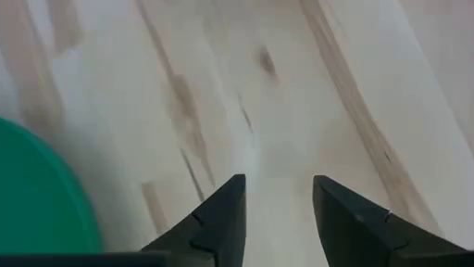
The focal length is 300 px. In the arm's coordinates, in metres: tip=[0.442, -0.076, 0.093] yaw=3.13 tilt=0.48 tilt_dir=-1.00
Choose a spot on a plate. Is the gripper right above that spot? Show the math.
Plate: pixel (19, 193)
Going straight down, the gripper lands at: (315, 170)
Error right in the image ~ -0.251 m
Error up in the image ~ -0.025 m
Image right, in the arm's axes = (cos(yaw), sin(yaw)) = (cos(3.13), sin(3.13)) = (-1.000, 0.012)
Image up, in the arm's axes = (-sin(yaw), cos(yaw)) = (-0.012, -1.000)
Move = error right * image right + error up * image up = -0.251 * (-1.000, 0.012) + (-0.025) * (-0.012, -1.000) = (0.251, 0.022) m
Target = tip + move = (0.442, -0.076) + (0.251, 0.022) = (0.693, -0.054) m
Distance to move = sqrt(0.251**2 + 0.022**2) = 0.252 m
Lined up (within 0.02 m)? 0.252 >= 0.02, so no
